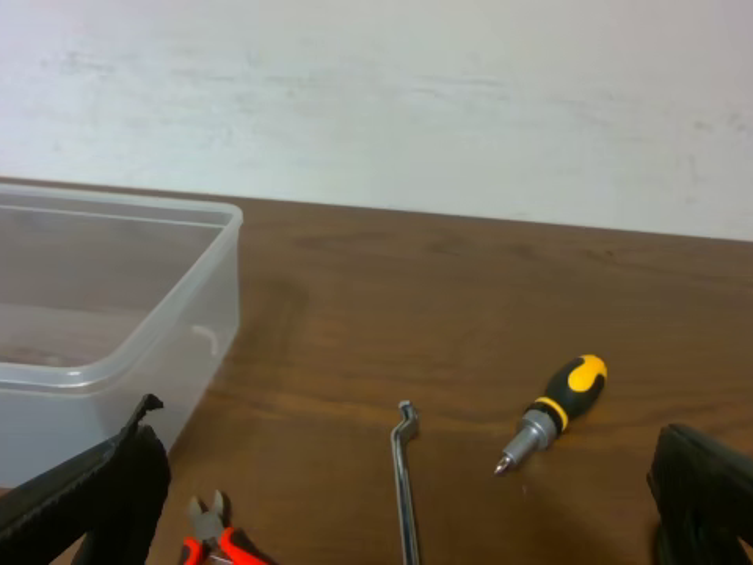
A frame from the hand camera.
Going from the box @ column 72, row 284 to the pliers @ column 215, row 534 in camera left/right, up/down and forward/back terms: 14.6 centimeters right, 12.2 centimeters down and 11.5 centimeters back.
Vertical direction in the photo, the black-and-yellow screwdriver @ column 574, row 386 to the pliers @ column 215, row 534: down.
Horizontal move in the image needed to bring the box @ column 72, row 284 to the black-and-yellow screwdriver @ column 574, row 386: right.
